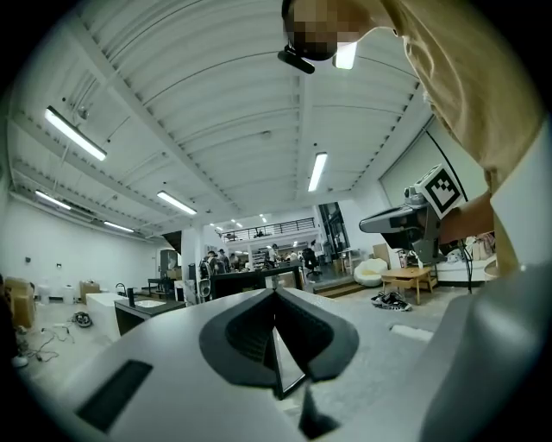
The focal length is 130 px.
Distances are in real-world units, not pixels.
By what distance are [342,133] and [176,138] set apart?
2756mm

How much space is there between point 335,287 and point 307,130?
12.562ft

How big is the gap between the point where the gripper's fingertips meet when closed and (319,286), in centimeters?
417.8

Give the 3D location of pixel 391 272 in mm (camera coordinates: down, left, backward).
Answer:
(1113, -2399, -2160)

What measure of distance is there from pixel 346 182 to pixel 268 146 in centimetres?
272.2

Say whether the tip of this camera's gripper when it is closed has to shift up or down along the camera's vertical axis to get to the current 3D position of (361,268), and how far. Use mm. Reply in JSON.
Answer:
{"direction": "down", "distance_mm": 1338}

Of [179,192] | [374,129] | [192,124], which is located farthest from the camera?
[179,192]

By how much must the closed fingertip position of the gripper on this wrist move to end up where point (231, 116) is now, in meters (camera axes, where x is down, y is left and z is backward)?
(-1.472, 0.647, -1.327)

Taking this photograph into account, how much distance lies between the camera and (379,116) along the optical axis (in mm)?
1531

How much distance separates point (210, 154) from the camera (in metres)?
1.993

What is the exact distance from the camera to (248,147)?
2030mm

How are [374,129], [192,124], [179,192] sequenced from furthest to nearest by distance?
[179,192], [374,129], [192,124]

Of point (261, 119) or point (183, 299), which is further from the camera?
point (183, 299)

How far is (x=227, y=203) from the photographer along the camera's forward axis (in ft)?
11.332

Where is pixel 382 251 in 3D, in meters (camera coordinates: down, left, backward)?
(0.903, -2.987, -3.119)

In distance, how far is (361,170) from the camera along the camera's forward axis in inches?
121.75

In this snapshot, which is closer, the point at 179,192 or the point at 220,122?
the point at 220,122

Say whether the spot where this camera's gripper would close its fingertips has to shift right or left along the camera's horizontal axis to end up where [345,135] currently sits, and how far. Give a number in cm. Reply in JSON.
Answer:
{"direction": "right", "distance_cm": 121.6}

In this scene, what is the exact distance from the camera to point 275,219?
5423mm

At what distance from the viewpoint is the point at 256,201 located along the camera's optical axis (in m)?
3.985

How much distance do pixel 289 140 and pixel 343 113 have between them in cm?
98.7

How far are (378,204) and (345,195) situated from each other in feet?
3.894

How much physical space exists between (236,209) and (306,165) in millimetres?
2662

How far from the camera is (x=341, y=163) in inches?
108.60

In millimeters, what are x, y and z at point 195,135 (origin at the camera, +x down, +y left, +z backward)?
(-1281, 1249, -1554)

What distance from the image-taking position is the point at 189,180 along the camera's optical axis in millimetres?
2445
